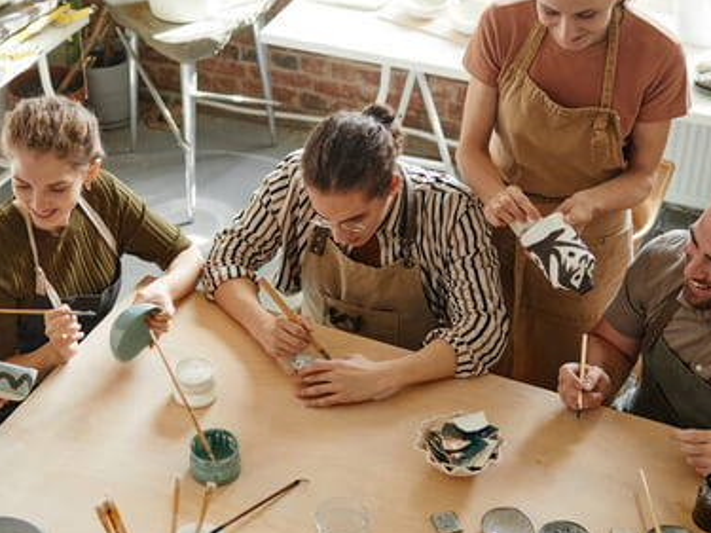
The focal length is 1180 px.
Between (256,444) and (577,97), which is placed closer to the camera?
(256,444)

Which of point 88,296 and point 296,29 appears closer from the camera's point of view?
point 88,296

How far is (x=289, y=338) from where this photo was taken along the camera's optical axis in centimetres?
247

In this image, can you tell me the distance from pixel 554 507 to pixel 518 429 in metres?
0.21

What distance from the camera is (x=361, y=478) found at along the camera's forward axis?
2.19m

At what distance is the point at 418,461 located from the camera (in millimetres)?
2238

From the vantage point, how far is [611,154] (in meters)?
2.86

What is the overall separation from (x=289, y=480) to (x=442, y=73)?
2.04 metres

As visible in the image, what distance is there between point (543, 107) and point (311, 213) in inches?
25.1

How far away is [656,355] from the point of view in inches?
98.8

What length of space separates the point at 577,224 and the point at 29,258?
1254mm

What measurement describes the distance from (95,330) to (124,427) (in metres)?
0.35

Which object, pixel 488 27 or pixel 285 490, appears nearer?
pixel 285 490

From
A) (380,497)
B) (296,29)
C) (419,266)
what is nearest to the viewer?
(380,497)

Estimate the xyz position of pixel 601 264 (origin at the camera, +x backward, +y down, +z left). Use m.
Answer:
(-3.04, -0.01, -0.62)

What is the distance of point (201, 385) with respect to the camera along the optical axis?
7.69 ft

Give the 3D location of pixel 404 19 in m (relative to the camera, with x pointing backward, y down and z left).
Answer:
(-4.14, -0.86, -0.17)

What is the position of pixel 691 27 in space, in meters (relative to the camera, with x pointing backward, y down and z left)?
(-4.00, -0.79, -1.11)

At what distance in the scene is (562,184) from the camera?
297 centimetres

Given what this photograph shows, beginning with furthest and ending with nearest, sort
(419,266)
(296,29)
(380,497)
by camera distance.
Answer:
(296,29) > (419,266) > (380,497)

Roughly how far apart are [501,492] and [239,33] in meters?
3.31

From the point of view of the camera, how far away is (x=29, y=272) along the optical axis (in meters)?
2.57

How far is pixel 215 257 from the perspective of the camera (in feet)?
8.73
